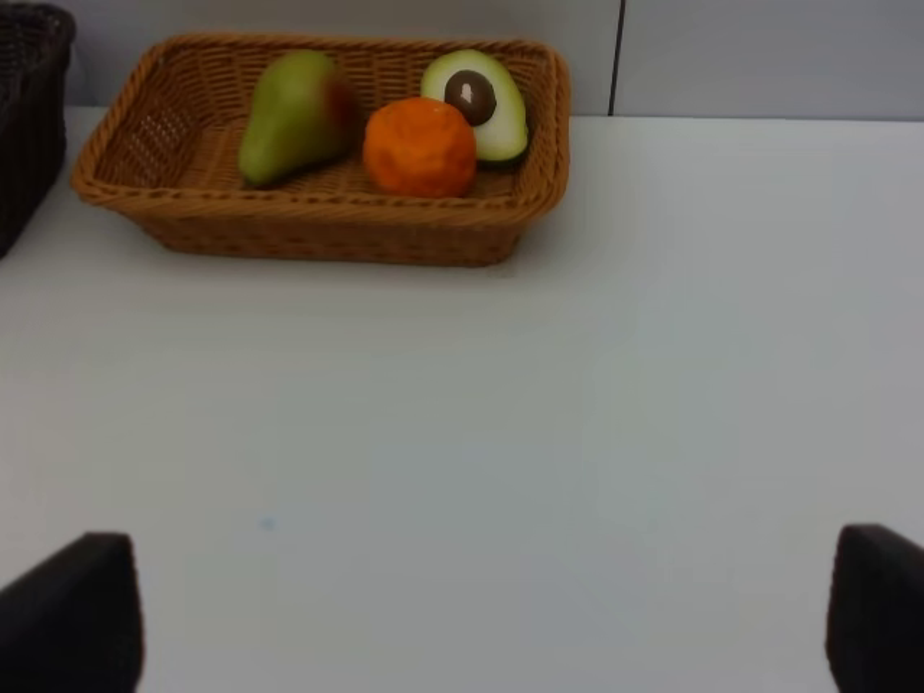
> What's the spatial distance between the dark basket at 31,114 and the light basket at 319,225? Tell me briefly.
Around 20.3 centimetres, point to point.
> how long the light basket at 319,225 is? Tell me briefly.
Approximately 29.8 centimetres.
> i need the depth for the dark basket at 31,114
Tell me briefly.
Roughly 55.4 centimetres from the viewpoint.
